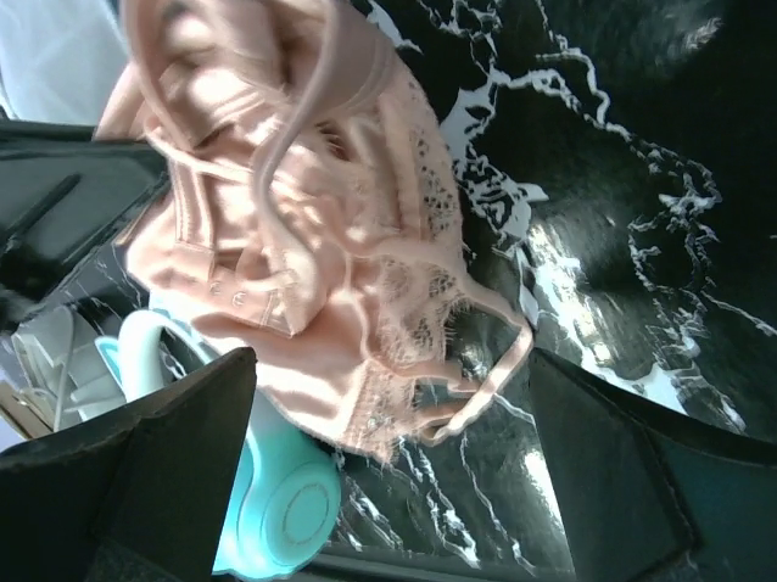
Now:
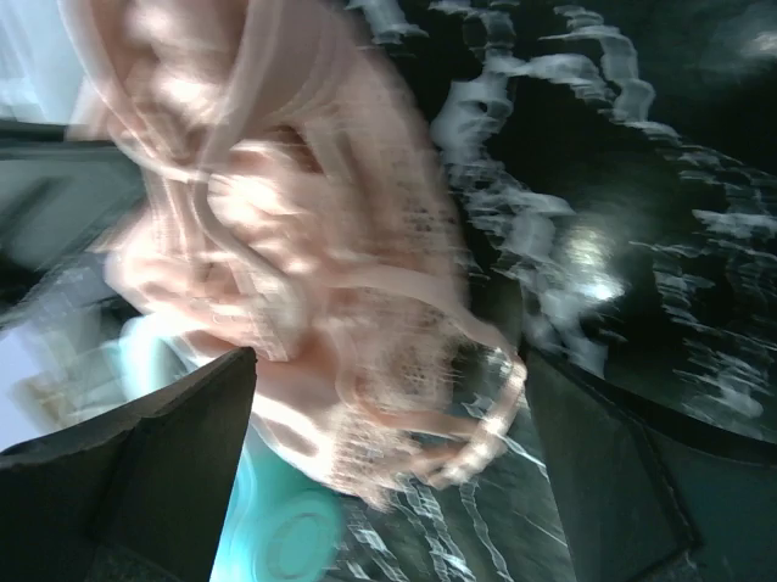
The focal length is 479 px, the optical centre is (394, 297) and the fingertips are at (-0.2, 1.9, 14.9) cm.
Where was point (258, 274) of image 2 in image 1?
[291, 251]
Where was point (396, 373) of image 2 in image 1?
[412, 335]
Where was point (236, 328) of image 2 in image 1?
[252, 308]
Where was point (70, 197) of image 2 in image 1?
[96, 193]
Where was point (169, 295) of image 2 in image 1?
[187, 282]
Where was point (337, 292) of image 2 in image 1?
[361, 265]
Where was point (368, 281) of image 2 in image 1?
[393, 252]
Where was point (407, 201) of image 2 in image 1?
[429, 183]
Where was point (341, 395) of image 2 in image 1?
[365, 355]
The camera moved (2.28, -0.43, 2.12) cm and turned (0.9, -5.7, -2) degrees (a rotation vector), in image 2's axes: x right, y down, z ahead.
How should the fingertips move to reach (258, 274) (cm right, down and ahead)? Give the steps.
Same point in image 1: (291, 251)
Lens distortion: small
Corrected for the turn = (291, 251) rotated by (-0.9, 5.7, 2) degrees = (342, 257)
Shift in x = 342 - 258 = 84 px
Pixels from centre = 342 - 394 = -52 px
Depth = (focal length * move right - pixels from centre * move ahead) / shift = (479 * 2.28 - (-52) * 2.12) / 84 = (1092.12 - (-110.24)) / 84 = 1202.36 / 84 = 14.3 cm
Right of the camera = (x - centre x) * depth / focal length = (258 - 394) * 14.3 / 479 = -4.1 cm
Down from the camera = (y - centre y) * depth / focal length = (274 - 297) * 14.3 / 479 = -0.7 cm
From the fingertips = (right, down, depth) - fingertips = (-4.1, -0.7, 14.3) - (-0.2, 1.9, 14.9) = (-3.9, -2.6, -0.6) cm
Between the fingers? no
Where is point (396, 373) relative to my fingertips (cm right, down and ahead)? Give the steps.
Same point in image 1: (412, 335)
Lens distortion: small
Corrected for the turn = (412, 335) rotated by (-0.9, 5.7, 2) degrees = (459, 344)
Shift in x = 459 - 396 = 63 px
Pixels from centre = 459 - 394 = 65 px
Depth = (focal length * move right - pixels from centre * move ahead) / shift = (479 * 2.28 - 65 * 2.12) / 63 = (1092.12 - 137.8) / 63 = 954.32 / 63 = 15.1 cm
Right of the camera = (x - centre x) * depth / focal length = (396 - 394) * 15.1 / 479 = 0.1 cm
Down from the camera = (y - centre y) * depth / focal length = (373 - 297) * 15.1 / 479 = 2.4 cm
From the fingertips = (right, down, depth) - fingertips = (0.1, 2.4, 15.1) - (-0.2, 1.9, 14.9) = (0.3, 0.5, 0.2) cm
Between the fingers? yes
